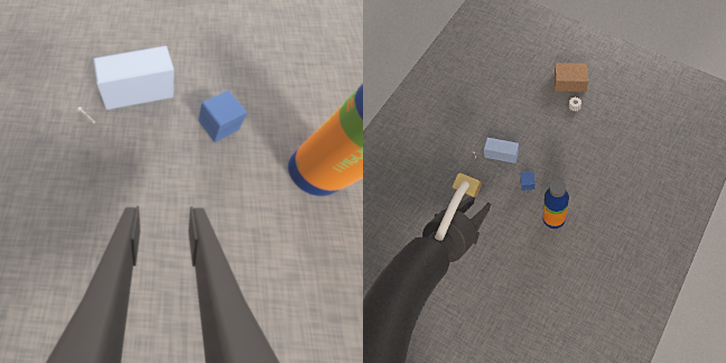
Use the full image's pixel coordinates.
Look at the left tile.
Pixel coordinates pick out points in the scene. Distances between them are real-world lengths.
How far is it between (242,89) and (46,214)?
224 mm

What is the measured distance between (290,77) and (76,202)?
250mm

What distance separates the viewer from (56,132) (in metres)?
0.231

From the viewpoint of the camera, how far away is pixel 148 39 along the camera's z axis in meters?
0.283

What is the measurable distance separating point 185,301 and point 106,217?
0.091 m

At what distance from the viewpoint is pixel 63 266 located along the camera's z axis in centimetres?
18.6

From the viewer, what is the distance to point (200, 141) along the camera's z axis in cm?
23.4

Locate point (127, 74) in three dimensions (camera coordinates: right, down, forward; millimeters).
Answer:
(-48, -94, 212)

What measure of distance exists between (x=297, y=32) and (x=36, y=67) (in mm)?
301

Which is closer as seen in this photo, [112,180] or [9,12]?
[112,180]

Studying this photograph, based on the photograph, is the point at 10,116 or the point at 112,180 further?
the point at 10,116

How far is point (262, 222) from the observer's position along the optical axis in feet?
0.682

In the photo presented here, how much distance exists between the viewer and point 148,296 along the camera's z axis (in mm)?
182

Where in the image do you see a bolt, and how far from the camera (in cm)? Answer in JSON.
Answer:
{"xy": [85, 115], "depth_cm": 23.5}

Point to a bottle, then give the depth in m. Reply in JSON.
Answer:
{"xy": [357, 134], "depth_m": 0.150}

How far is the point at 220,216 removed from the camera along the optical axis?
20.8cm

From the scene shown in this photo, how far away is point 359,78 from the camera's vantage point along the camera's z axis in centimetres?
27.2

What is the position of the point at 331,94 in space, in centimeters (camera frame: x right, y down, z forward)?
(15.3, -9.0, 26.2)

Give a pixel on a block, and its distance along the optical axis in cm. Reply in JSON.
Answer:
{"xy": [222, 116], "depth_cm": 21.1}

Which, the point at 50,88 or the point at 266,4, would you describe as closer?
the point at 50,88
